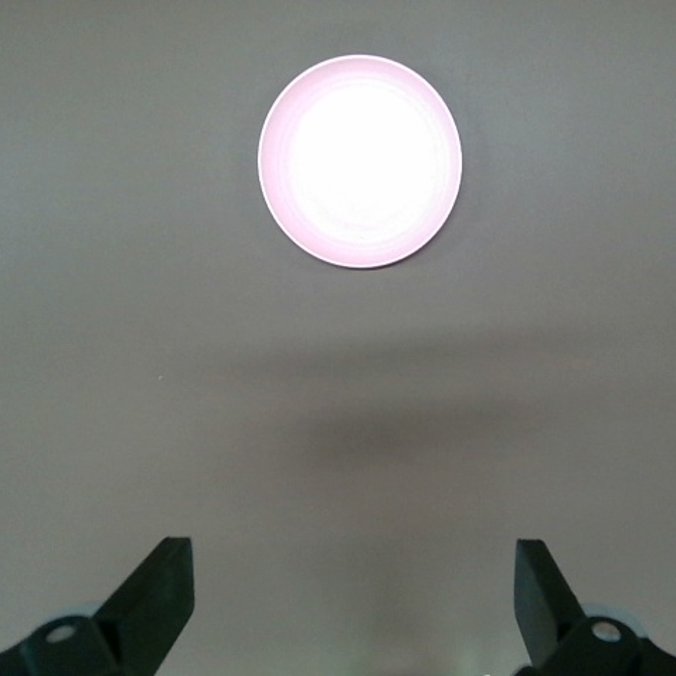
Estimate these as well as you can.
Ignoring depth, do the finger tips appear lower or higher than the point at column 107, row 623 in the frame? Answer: higher
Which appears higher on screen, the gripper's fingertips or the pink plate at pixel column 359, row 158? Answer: the pink plate at pixel column 359, row 158
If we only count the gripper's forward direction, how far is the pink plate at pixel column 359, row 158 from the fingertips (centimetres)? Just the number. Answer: 39.3
